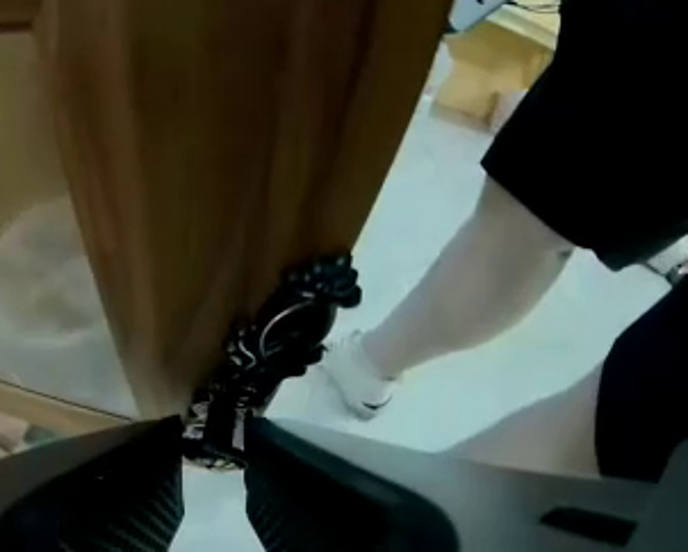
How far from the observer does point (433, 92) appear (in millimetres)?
1783

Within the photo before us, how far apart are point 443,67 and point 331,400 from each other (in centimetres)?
170.9

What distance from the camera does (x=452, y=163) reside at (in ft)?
5.510

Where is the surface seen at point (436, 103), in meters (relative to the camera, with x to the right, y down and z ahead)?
(0.666, -1.112, 2.263)

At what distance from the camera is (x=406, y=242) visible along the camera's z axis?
1.150 m

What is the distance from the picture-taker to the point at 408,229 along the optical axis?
3.938 ft

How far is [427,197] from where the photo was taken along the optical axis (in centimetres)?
138.0

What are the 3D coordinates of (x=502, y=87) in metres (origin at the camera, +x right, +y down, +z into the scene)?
(1.153, -1.226, 2.271)

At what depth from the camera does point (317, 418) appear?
0.669 m

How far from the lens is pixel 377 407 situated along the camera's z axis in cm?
71.3

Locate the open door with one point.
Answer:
[226, 17]

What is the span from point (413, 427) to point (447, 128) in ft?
5.736

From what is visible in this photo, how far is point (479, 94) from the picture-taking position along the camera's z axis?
228.4 centimetres
